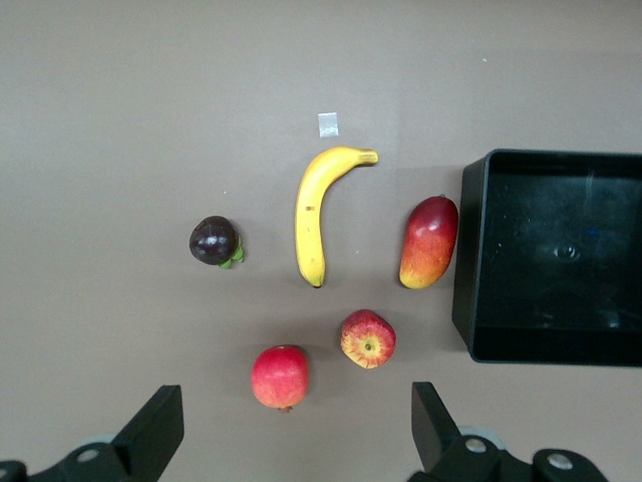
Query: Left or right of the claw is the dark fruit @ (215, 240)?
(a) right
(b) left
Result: (b)
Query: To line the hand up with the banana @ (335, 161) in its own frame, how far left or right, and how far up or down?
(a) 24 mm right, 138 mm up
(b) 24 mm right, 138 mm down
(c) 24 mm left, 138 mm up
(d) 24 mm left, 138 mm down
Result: (a)
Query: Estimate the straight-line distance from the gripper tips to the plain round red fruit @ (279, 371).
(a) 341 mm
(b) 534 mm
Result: (a)
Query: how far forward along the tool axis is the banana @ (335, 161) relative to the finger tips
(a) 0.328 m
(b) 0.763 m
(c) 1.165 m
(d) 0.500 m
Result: (a)
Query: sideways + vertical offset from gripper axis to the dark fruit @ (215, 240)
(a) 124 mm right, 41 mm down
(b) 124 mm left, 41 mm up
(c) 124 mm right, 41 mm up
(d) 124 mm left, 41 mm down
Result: (b)
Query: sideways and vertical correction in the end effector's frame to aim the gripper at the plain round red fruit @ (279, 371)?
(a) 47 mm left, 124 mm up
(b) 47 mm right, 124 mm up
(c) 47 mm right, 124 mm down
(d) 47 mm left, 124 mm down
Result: (d)
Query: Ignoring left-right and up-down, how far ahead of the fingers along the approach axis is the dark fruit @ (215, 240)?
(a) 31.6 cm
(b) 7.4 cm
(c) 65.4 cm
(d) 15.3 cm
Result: (a)
